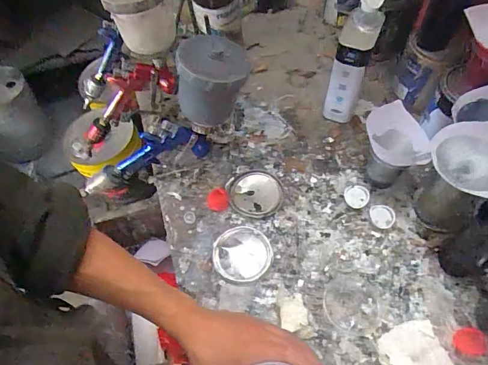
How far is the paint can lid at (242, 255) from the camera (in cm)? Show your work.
Endpoints: (211, 255), (273, 255)
Actual size: about 10.2 cm
Apparent size = 273 - 211 = 62 px
Focal length: about 380 px
Distance from the camera = focal length * actual size / apparent size = 380 * 10.2 / 62 = 62.5 cm
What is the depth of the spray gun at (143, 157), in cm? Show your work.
Endpoints: (83, 195), (204, 135)
Actual size: about 25.1 cm
Apparent size = sqrt((204 - 83)^2 + (195 - 135)^2) = 135 px
Distance from the camera = focal length * actual size / apparent size = 380 * 25.1 / 135 = 70.7 cm
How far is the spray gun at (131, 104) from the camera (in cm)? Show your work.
Endpoints: (85, 143), (175, 76)
Actual size: about 22.9 cm
Apparent size = sqrt((175 - 85)^2 + (143 - 76)^2) = 112 px
Distance from the camera = focal length * actual size / apparent size = 380 * 22.9 / 112 = 77.7 cm
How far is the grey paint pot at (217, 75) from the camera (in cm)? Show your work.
Endpoints: (212, 34), (212, 126)
Actual size: about 13.7 cm
Apparent size = 126 - 34 = 92 px
Distance from the camera = focal length * actual size / apparent size = 380 * 13.7 / 92 = 56.6 cm
